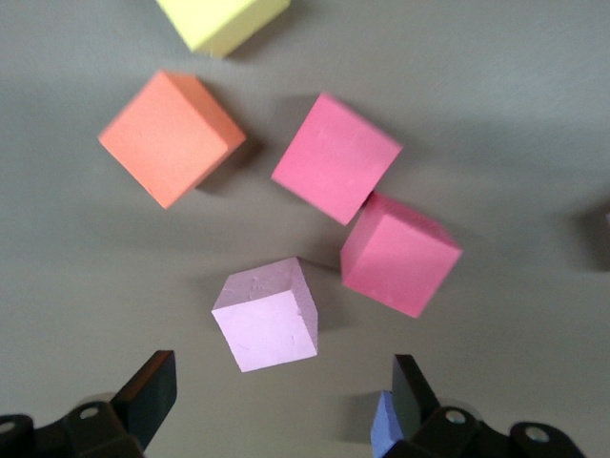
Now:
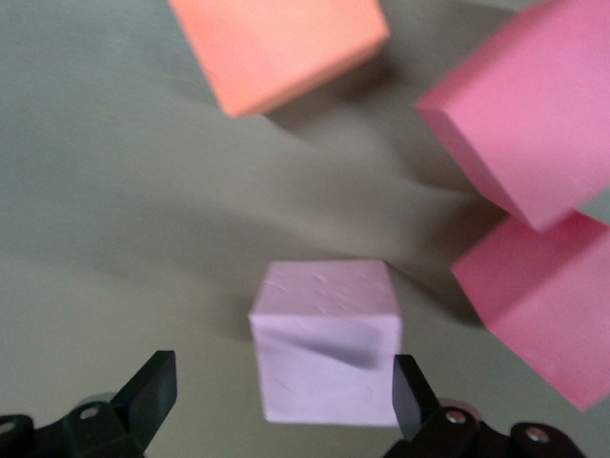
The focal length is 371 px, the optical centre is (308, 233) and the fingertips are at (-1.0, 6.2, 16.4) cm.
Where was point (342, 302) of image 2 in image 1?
[263, 290]
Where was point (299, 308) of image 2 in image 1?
[238, 300]
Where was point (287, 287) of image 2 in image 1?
[234, 289]
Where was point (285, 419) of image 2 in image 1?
[252, 368]
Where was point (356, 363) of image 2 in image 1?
[279, 324]
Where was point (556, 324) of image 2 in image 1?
[379, 273]
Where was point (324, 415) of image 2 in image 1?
[273, 360]
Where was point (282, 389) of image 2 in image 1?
[245, 350]
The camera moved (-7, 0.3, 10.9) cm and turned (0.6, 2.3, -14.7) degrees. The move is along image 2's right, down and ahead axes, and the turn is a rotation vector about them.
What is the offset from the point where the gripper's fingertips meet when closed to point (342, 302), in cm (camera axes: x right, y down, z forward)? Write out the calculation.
In image 1: (263, 290)
Lens distortion: small
With the camera's turn undone = (263, 290) rotated by (-0.6, -2.3, 14.7) degrees = (234, 279)
Shift in x = 234 − 342 = -108 px
Pixels from centre = 234 − 308 = -74 px
Depth = (focal length × move right − pixels from centre × move ahead) / shift = (371 × (-7) − (-74) × 10.9) / (-108) = (-2597 − (-806.6)) / (-108) = -1790.4 / (-108) = 16.6 cm
Right of the camera = (x − centre x) × depth / focal length = (342 − 308) × 16.6 / 371 = 1.5 cm
Down from the camera = (y − centre y) × depth / focal length = (302 − 233) × 16.6 / 371 = 3.1 cm
From the fingertips = (right, down, depth) − fingertips = (1.5, 3.1, 16.6) − (-1.0, 6.2, 16.4) = (2.5, -3.1, 0.2) cm
Would closing now pinch that exact spot? no
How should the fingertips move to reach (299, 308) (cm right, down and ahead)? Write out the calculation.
In image 1: (238, 300)
Lens distortion: small
With the camera's turn undone = (238, 300) rotated by (-0.6, -2.3, 14.7) degrees = (207, 283)
Shift in x = 207 − 299 = -92 px
Pixels from centre = 207 − 308 = -101 px
Depth = (focal length × move right − pixels from centre × move ahead) / shift = (371 × (-7) − (-101) × 10.9) / (-92) = (-2597 − (-1100.9)) / (-92) = -1496.1 / (-92) = 16.3 cm
Right of the camera = (x − centre x) × depth / focal length = (299 − 308) × 16.3 / 371 = -0.4 cm
Down from the camera = (y − centre y) × depth / focal length = (308 − 233) × 16.3 / 371 = 3.3 cm
From the fingertips = (right, down, depth) − fingertips = (-0.4, 3.3, 16.3) − (-1.0, 6.2, 16.4) = (0.6, -2.9, -0.1) cm
Would closing now pinch that exact spot? no
